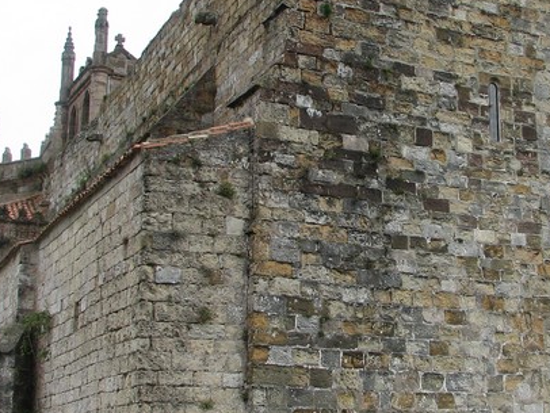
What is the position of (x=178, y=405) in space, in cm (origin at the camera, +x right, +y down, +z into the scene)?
(-90, 186, 1015)

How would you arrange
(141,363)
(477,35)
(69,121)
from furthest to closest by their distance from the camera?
1. (69,121)
2. (477,35)
3. (141,363)

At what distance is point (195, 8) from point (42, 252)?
14.0ft

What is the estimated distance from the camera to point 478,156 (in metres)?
11.9

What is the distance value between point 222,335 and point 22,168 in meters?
24.8

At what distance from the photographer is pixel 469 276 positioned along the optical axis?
1147cm

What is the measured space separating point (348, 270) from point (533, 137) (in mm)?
2971

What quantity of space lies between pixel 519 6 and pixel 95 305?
19.6 feet

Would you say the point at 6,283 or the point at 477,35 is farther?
the point at 6,283

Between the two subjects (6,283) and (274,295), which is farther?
(6,283)

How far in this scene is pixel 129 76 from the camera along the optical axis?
63.8ft

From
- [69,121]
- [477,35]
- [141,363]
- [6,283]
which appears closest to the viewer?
[141,363]

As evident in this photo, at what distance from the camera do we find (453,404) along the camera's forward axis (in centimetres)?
1109

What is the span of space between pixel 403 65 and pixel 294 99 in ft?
4.63

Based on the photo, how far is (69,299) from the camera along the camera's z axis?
43.7 ft

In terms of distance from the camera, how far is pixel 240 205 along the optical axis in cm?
1072

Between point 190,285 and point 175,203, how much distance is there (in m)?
0.81

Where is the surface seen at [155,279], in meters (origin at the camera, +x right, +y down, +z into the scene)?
(-1.14, 0.70, 10.38)

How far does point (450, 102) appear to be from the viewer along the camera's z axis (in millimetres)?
11896

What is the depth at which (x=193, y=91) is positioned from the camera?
14228mm

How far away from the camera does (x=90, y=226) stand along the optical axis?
12516mm

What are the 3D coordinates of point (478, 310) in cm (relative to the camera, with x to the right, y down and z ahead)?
(217, 111, 1143)

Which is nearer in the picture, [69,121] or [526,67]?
[526,67]
